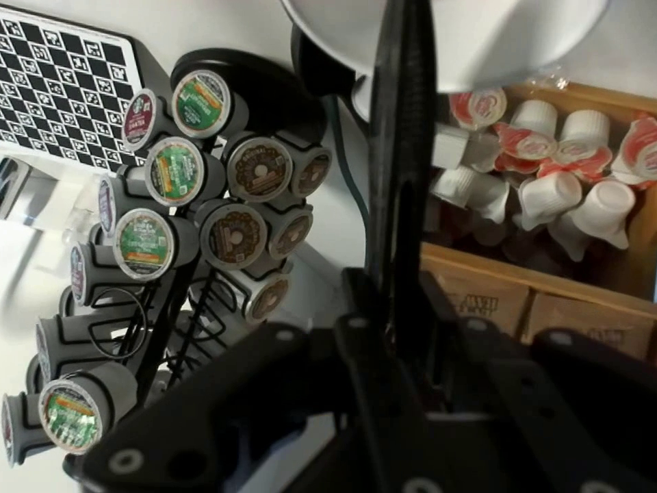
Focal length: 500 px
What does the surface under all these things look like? A white or pale tabletop or counter.
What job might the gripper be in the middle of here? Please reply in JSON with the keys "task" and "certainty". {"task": "possibly handling or sorting coffee supplies", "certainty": "low"}
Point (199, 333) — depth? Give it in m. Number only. 0.389
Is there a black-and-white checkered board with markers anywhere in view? Yes, at the upper left.
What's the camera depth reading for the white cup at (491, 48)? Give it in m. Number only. 0.156
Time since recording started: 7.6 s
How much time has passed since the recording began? 7.6 s
